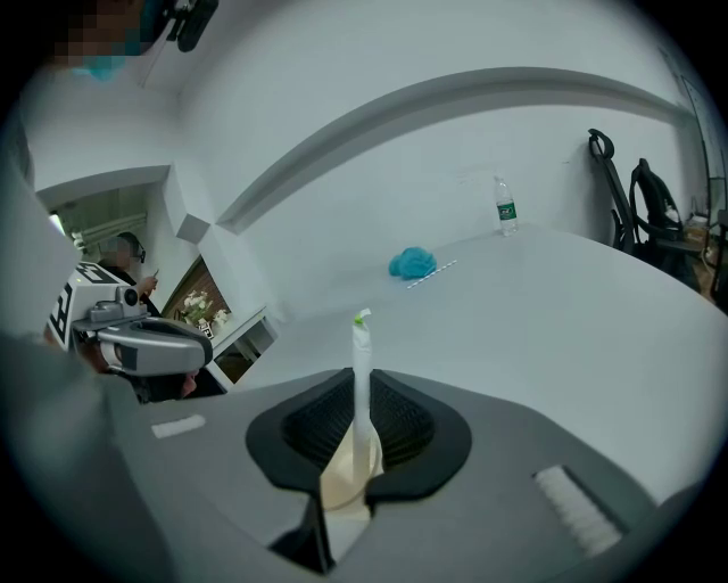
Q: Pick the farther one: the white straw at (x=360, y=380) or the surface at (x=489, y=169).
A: the surface at (x=489, y=169)
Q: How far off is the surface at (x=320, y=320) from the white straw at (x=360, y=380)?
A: roughly 17.4 in
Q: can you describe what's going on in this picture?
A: a gripper with black, ribbed jaws is holding a slim white item with a bit of green at its tip, above a pale table. on the table there's a crumpled blue thing, a striped stick and a clear bottle by the wall. off to the left there's another gripper-like device and a person in the background, and black chairs stand on the right.
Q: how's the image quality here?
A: it's a bit dim and soft, with strong fisheye distortion and dark corners.
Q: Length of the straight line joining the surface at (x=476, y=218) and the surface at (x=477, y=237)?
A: roughly 7.2 in
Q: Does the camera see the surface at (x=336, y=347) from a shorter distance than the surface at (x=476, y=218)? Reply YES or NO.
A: YES
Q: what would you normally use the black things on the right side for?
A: sitting on
